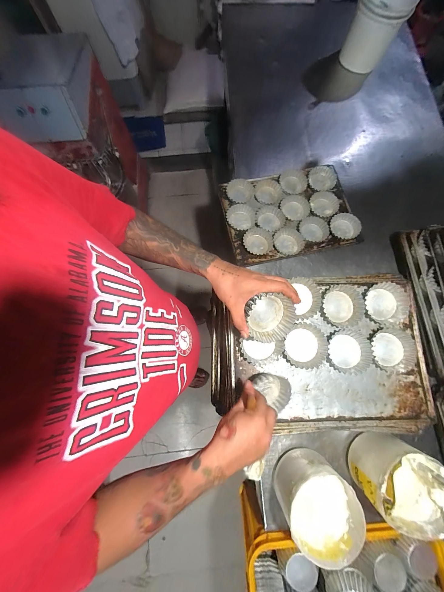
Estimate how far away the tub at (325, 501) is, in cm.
53.1
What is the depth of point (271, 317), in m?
0.398
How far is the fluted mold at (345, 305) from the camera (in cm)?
52.2
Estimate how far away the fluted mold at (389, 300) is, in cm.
52.2
